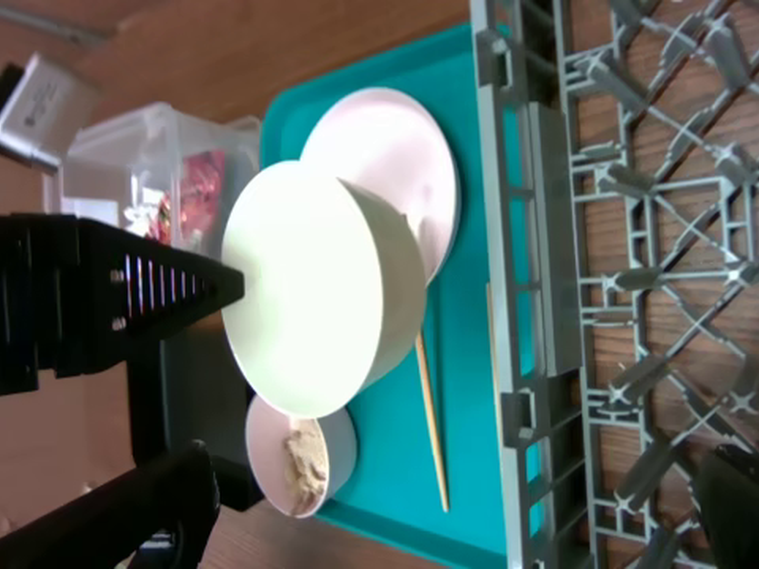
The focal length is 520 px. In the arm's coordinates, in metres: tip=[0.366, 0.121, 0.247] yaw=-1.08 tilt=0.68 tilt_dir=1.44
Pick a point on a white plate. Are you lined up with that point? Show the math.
White plate: at (375, 144)
Spot straight below the gripper: (686, 329)
Gap right in the picture ≈ -0.254 m
Gap up in the picture ≈ 0.136 m
Picture right, in the arm's axes = (cos(yaw), sin(yaw)) = (cos(-1.08), sin(-1.08)) = (0.471, -0.882)
Picture up, in the arm's axes = (-sin(yaw), cos(yaw)) = (0.882, 0.471)
Move = gap right × picture right + gap up × picture up = -0.254 × (0.471, -0.882) + 0.136 × (0.882, 0.471) = (0.000, 0.288) m
Target = tip + move = (0.366, 0.121) + (0.000, 0.288) = (0.366, 0.409) m
Length of the move = √(0.000² + 0.288²) = 0.288 m
Lined up (within 0.02 m)? 0.288 ≥ 0.02, so no
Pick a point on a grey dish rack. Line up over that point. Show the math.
Grey dish rack: at (536, 76)
Spot straight below the gripper: (686, 329)
Gap right in the picture ≈ -0.087 m
Gap up in the picture ≈ 0.152 m
Picture right, in the arm's axes = (cos(yaw), sin(yaw)) = (cos(-1.08), sin(-1.08)) = (0.471, -0.882)
Picture up, in the arm's axes = (-sin(yaw), cos(yaw)) = (0.882, 0.471)
Move = gap right × picture right + gap up × picture up = -0.087 × (0.471, -0.882) + 0.152 × (0.882, 0.471) = (0.093, 0.148) m
Target = tip + move = (0.366, 0.121) + (0.093, 0.148) = (0.459, 0.269) m
Length of the move = √(0.093² + 0.148²) = 0.175 m
Lined up before the move (within 0.02 m)? 0.175 ≥ 0.02, so no
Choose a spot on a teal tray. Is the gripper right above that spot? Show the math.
Teal tray: at (386, 504)
Spot straight below the gripper: (686, 329)
Gap right in the picture ≈ -0.247 m
Gap up in the picture ≈ -0.181 m
Picture right, in the arm's axes = (cos(yaw), sin(yaw)) = (cos(-1.08), sin(-1.08)) = (0.471, -0.882)
Picture up, in the arm's axes = (-sin(yaw), cos(yaw)) = (0.882, 0.471)
Move = gap right × picture right + gap up × picture up = -0.247 × (0.471, -0.882) + (-0.181) × (0.882, 0.471) = (-0.276, 0.133) m
Target = tip + move = (0.366, 0.121) + (-0.276, 0.133) = (0.090, 0.254) m
Length of the move = √((-0.276)² + 0.133²) = 0.306 m
Lined up (within 0.02 m)? 0.306 ≥ 0.02, so no
